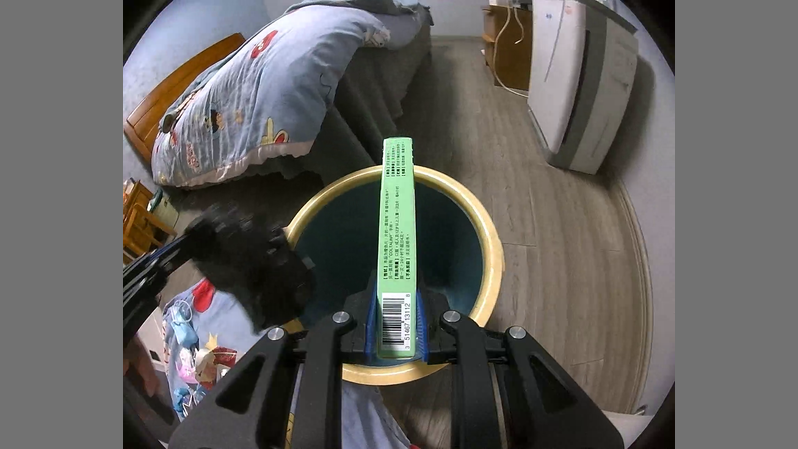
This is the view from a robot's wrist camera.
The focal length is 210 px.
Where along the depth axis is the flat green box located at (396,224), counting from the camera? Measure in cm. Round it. 11
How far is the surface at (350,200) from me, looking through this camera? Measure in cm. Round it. 30
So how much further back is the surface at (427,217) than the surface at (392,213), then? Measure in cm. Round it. 21
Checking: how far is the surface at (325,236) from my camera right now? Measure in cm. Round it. 30
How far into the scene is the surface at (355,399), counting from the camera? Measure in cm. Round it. 19
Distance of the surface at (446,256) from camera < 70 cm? Yes
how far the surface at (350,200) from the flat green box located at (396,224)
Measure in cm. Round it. 20
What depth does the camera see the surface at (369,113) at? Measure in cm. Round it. 37
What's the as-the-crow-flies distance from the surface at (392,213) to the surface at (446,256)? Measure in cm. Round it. 27
